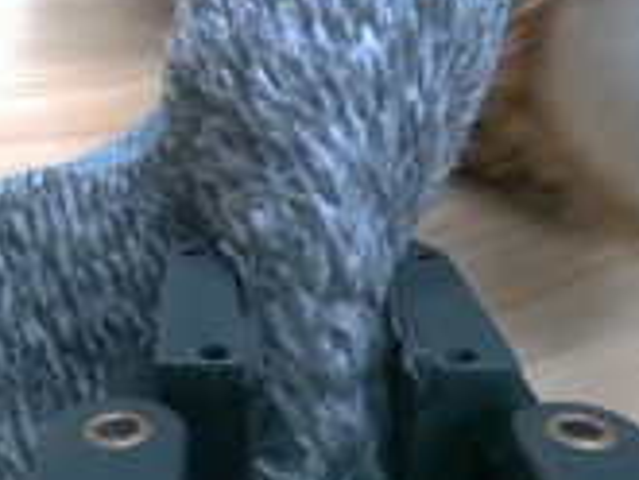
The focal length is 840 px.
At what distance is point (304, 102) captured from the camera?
0.325 ft

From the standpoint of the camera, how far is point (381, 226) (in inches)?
3.87

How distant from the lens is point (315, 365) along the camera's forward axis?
3.47 inches

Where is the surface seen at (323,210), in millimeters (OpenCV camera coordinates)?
(0, -3, 95)

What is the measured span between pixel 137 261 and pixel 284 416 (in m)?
0.039

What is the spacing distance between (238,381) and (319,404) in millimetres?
12

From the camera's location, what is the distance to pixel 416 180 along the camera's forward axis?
0.103 metres

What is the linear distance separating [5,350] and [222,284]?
3.3cm

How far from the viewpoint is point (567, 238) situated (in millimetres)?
217

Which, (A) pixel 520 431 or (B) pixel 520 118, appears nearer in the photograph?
(A) pixel 520 431

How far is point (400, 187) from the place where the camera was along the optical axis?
0.101m

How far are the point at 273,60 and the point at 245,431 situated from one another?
44 millimetres

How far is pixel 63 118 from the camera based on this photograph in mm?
186

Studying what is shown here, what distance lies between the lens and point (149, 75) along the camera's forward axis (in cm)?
20.4

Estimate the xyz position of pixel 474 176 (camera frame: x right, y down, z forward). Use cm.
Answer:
(3.9, -1.6, 22.1)

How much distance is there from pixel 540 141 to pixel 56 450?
135 mm

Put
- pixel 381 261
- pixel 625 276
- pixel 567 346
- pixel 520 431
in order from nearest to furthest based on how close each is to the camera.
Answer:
pixel 520 431 < pixel 381 261 < pixel 567 346 < pixel 625 276

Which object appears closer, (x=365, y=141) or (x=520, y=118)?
(x=365, y=141)

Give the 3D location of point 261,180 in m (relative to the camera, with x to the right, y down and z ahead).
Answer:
(-0.007, -0.007, 0.097)

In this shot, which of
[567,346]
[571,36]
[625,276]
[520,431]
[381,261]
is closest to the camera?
[520,431]

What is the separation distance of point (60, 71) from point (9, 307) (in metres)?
0.101

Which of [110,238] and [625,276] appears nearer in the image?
[110,238]

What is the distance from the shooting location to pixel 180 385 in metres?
0.077
